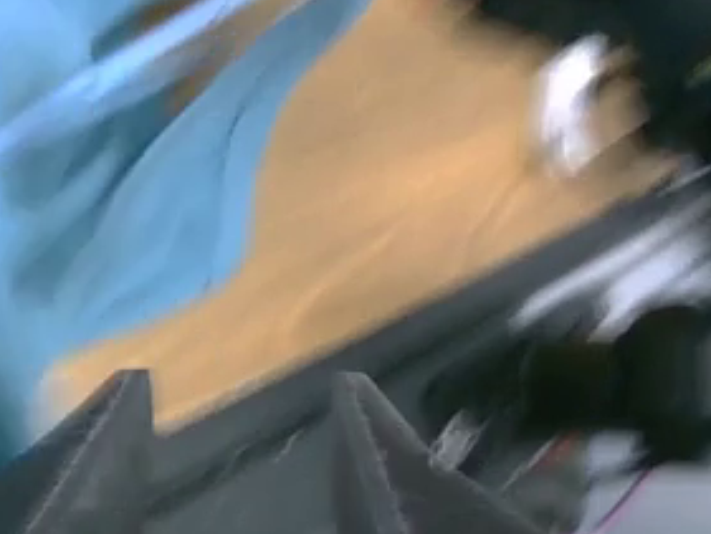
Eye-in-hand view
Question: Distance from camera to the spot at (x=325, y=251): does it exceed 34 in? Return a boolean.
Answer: False

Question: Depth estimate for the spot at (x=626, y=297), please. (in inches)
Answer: ~27.4 in.

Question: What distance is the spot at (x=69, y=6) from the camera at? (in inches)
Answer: ~13.0 in.

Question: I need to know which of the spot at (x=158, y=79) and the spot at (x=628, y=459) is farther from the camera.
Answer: The spot at (x=628, y=459).

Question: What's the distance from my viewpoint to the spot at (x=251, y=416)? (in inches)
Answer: ~16.8 in.

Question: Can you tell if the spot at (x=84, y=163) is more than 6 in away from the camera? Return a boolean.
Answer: True

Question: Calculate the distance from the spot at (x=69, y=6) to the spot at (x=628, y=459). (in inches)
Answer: ~14.5 in.

